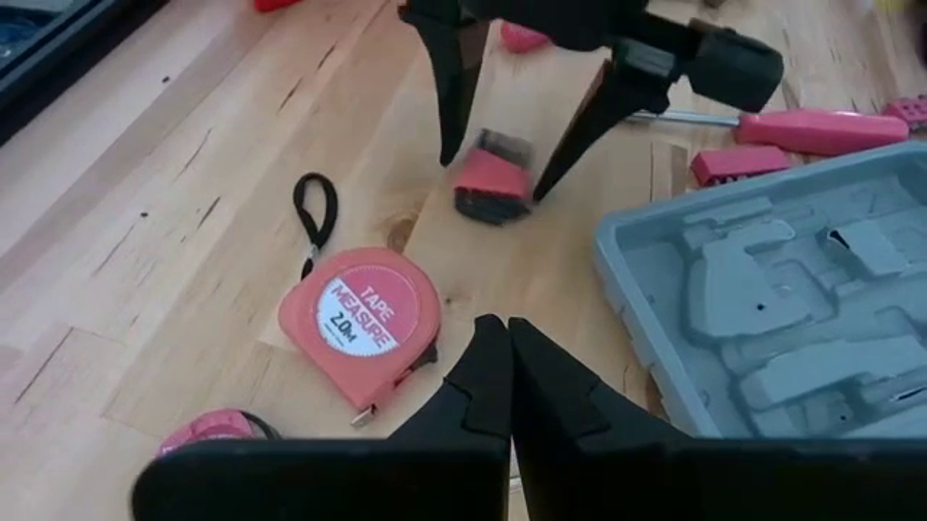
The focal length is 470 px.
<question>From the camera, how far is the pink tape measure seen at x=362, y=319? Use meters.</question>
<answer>0.186 meters</answer>
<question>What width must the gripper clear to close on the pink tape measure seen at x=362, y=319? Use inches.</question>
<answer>2.2 inches</answer>
